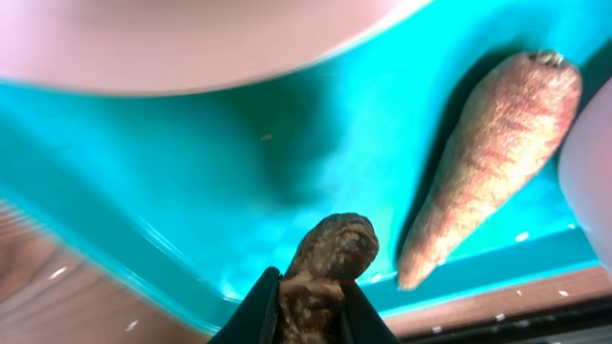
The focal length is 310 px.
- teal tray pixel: (191, 172)
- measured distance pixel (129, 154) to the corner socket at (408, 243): Not in view
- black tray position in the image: Can't see any black tray
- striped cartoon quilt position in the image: Not in this picture
